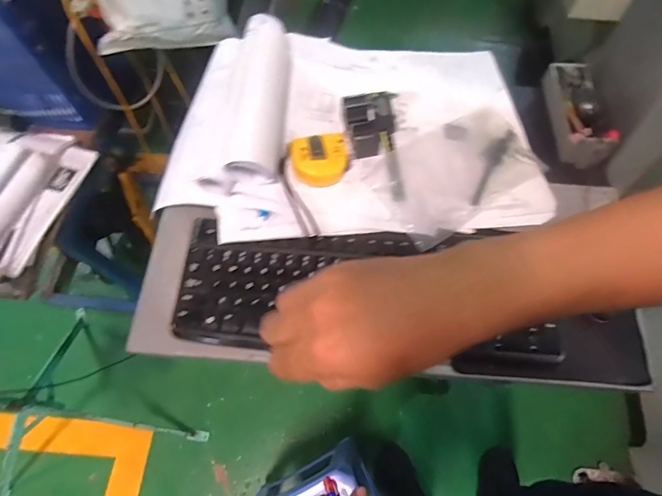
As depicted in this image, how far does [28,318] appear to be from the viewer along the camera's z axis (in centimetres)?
141.8

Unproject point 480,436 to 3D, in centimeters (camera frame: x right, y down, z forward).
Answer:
(51.8, 64.6, 135.9)

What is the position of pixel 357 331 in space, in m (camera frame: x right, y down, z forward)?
(0.016, 0.047, 0.227)

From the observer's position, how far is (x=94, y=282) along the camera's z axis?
1.777 m

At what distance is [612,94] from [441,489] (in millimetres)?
1261

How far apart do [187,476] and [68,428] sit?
0.477 m

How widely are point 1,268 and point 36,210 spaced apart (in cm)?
12.9

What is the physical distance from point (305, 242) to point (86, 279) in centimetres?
161.0

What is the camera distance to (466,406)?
1.389 meters

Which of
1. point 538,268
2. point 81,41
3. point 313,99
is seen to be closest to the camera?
point 538,268

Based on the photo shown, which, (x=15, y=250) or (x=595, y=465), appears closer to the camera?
(x=15, y=250)

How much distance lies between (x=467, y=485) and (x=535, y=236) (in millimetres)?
1401

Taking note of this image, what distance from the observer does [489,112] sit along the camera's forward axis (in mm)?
567

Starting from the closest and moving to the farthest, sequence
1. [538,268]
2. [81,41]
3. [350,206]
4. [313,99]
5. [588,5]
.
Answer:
[538,268] < [350,206] < [313,99] < [81,41] < [588,5]

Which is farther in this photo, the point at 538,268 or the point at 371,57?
the point at 371,57

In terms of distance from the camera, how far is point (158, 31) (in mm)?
678

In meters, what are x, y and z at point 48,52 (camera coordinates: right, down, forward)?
(-0.566, -0.394, 0.841)

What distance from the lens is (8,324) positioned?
52.97 inches

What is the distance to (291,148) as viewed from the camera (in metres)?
0.508

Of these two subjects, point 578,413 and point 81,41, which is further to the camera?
point 578,413

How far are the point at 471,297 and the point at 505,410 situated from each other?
53.81 inches

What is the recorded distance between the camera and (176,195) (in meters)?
0.542

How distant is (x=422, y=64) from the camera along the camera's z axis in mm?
618
